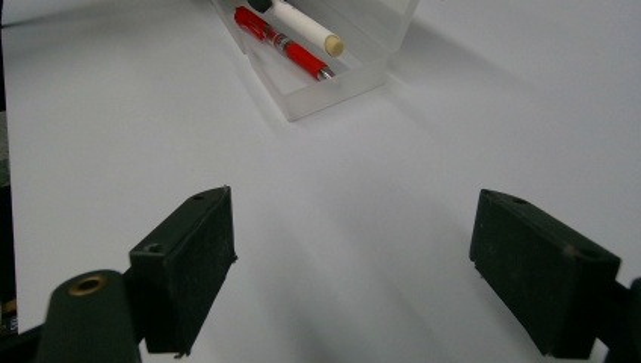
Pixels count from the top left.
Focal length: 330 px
Q: Between the case at (333, 83) and pixel (582, 209), which is at greater depth?
A: the case at (333, 83)
B: pixel (582, 209)
A: A
Q: closer to camera: the red pen at (283, 40) or pixel (502, 99)?
A: the red pen at (283, 40)
B: pixel (502, 99)
A: B
Q: What is the depth value of the white pen at (309, 27)?
A: 20.7 cm
B: 4.2 cm
C: 12.1 cm
D: 7.1 cm
A: A
Q: Guess how far pixel (558, 62) is from the lens.
A: 10.0 cm
B: 40.2 cm
C: 20.1 cm
A: C
Q: Estimate depth: pixel (591, 265).
A: 6.2 cm
B: 13.4 cm
A: A
Q: Need to know the nearer one: pixel (517, 242) or pixel (396, 297).
A: pixel (517, 242)
B: pixel (396, 297)
A: A
Q: Range to pixel (608, 328)?
A: 6.3 cm
B: 3.3 cm
A: A
Q: How far apart, point to point, are the case at (333, 83) and the white pen at (309, 27)?
A: 7.8 cm
B: 4.5 cm
A: B
